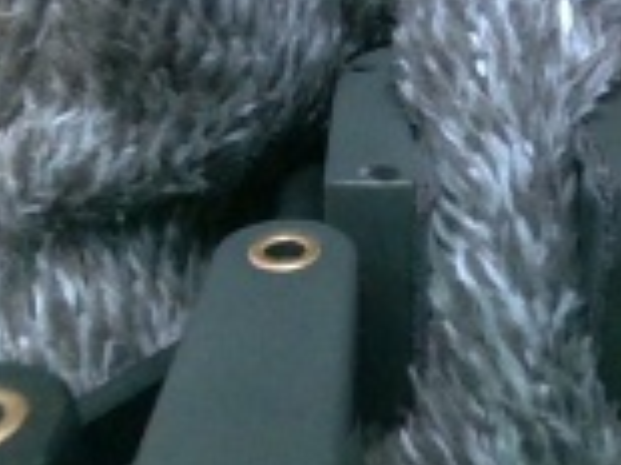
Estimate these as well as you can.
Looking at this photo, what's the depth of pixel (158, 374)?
8 centimetres
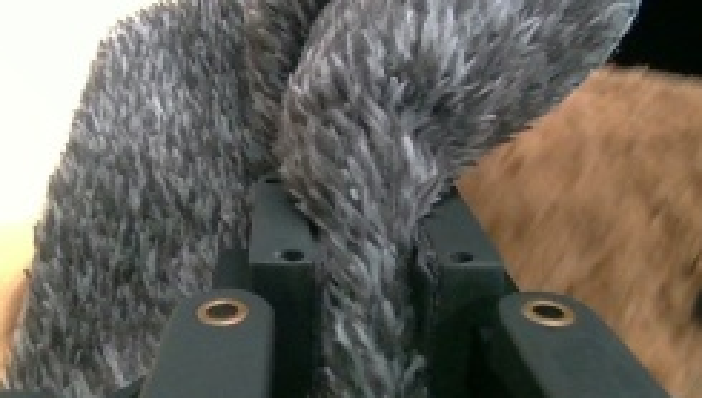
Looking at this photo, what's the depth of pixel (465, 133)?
10 centimetres
